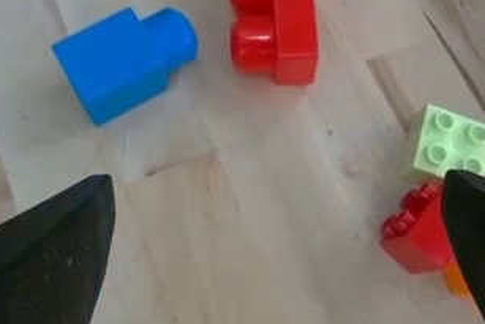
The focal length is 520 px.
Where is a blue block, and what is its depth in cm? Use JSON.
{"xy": [120, 56], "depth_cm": 21.6}
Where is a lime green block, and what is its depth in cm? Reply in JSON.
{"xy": [451, 138], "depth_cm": 22.7}
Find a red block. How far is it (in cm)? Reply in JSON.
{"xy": [274, 32], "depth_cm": 22.9}
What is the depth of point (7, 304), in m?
0.065
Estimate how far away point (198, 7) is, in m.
0.262
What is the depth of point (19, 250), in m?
0.071
